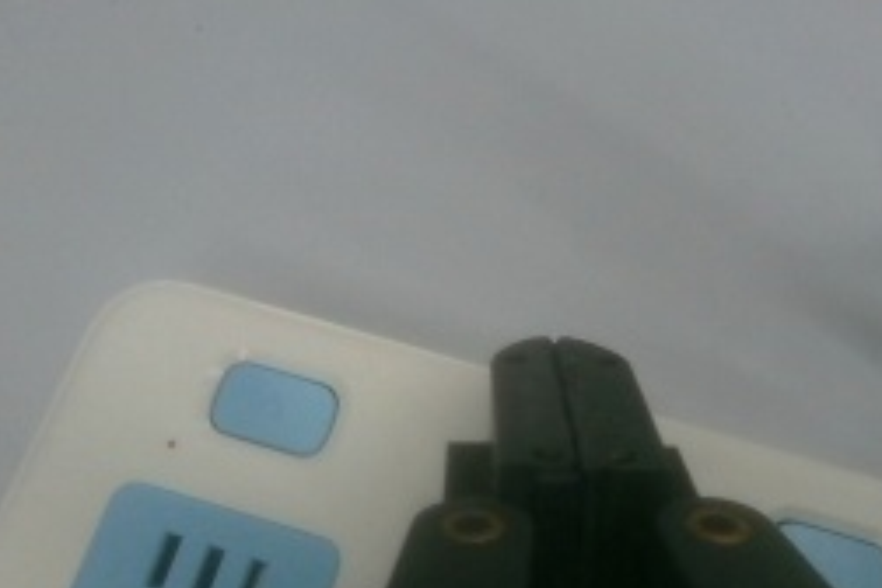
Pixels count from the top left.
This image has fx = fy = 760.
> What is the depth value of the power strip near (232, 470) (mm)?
109 millimeters or so.
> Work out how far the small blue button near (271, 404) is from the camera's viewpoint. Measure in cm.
Somewhere near 11.3 centimeters.
